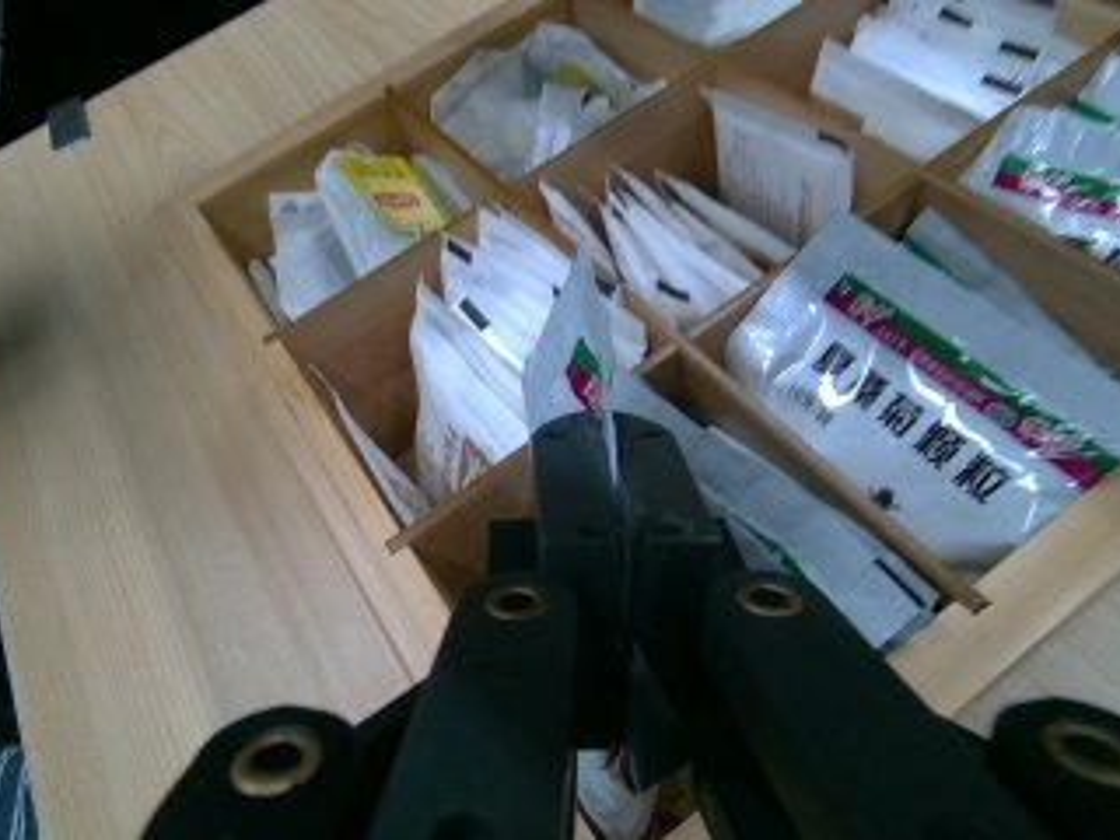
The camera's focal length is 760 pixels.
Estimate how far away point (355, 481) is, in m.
0.15
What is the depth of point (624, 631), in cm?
7.7
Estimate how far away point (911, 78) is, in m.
0.20
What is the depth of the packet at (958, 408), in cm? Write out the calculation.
Real span ≈ 6.7 cm
Opposite edges: (790, 263), (1068, 503)
Span in pixels = √((1068 - 790)² + (503 - 263)²) = 367 px
Depth = focal length × real span / span in pixels = 760 × 6.7 / 367 = 13.9 cm
